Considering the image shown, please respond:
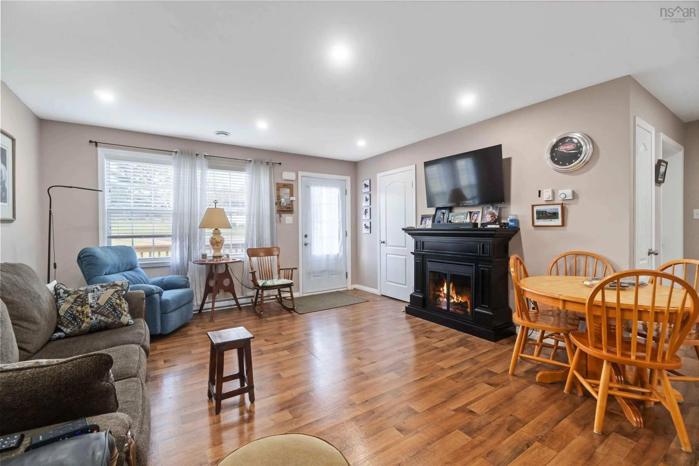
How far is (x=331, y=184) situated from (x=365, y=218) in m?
0.89

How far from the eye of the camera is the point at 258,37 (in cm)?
203

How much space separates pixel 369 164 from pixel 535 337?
146 inches

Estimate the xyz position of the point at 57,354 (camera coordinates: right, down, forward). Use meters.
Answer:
(-1.69, 0.70, 1.75)

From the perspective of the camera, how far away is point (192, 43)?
6.87 feet

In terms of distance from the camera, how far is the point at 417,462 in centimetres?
152

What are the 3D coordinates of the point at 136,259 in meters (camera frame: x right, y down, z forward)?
(-2.60, 0.33, 3.69)

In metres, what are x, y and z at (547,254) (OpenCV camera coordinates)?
(2.04, 0.22, 3.12)

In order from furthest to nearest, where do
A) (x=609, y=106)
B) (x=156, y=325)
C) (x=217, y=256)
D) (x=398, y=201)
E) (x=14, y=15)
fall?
1. (x=398, y=201)
2. (x=217, y=256)
3. (x=156, y=325)
4. (x=609, y=106)
5. (x=14, y=15)

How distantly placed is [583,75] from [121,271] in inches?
194

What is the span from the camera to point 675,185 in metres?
3.64

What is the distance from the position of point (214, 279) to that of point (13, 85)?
2.62 metres

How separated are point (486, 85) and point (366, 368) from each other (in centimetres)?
272

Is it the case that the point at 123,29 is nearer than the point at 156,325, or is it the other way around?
the point at 123,29

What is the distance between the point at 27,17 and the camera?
180cm

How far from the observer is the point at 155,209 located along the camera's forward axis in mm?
4137

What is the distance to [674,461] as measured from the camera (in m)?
1.50

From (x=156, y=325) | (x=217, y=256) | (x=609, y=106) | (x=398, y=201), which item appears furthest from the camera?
(x=398, y=201)

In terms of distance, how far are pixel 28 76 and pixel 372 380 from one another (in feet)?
12.2

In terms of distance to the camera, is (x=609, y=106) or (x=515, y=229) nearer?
(x=609, y=106)

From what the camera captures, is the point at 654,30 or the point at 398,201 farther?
the point at 398,201

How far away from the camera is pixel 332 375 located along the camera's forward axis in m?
2.44

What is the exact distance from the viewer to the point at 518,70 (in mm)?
2490
